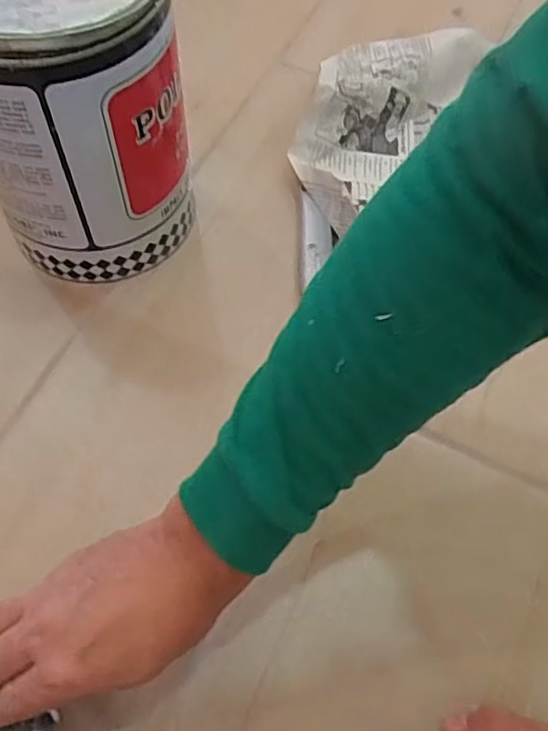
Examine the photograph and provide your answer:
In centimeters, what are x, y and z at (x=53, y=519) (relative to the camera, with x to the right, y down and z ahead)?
(-15.4, 10.8, 42.7)

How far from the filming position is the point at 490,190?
252 millimetres

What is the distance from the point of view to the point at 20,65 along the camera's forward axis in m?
0.353

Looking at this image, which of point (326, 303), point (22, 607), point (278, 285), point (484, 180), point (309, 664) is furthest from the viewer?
point (278, 285)

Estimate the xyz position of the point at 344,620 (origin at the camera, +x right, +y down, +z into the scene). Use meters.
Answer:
(0.046, 0.168, 0.408)

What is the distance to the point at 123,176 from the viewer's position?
446 millimetres

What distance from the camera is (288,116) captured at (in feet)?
2.093

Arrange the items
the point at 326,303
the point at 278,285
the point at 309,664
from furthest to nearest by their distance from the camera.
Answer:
the point at 278,285
the point at 309,664
the point at 326,303

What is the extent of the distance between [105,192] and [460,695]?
41.4cm

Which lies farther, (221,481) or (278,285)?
(278,285)

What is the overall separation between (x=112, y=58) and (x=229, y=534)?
280 mm

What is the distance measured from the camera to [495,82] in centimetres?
24.6

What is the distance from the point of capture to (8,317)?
515 millimetres

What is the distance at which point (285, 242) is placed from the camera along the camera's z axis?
562mm

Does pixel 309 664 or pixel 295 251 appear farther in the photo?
pixel 295 251

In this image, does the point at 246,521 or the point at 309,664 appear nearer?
the point at 246,521

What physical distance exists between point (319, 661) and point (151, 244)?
340mm

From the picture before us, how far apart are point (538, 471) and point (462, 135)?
30.2cm

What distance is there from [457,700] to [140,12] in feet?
1.511

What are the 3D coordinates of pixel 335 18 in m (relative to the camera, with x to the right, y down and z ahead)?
(0.070, -0.400, 0.737)

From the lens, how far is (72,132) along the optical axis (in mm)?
398

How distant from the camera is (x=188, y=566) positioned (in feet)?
1.053

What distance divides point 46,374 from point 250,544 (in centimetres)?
25.6
